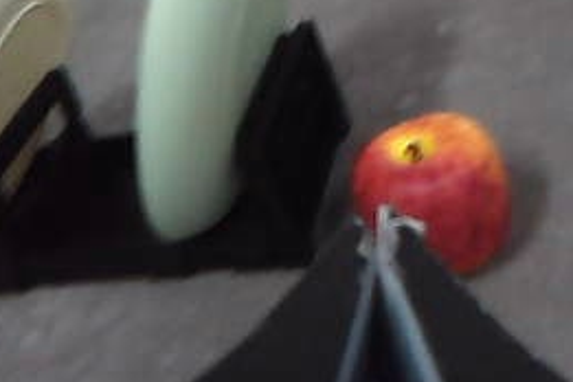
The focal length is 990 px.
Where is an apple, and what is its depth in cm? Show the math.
Pixel: (431, 165)
Edge pixels: (370, 145), (507, 218)
Size in pixels = √((507 − 370)² + (218 − 145)²) = 155 px
Physical size ≈ 7.0 cm
Distance from the camera = focal length × physical size ÷ size in pixels = 990 × 7.0 ÷ 155 = 44.7 cm
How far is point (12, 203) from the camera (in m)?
0.546
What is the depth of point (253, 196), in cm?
47.7
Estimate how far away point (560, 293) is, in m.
0.436
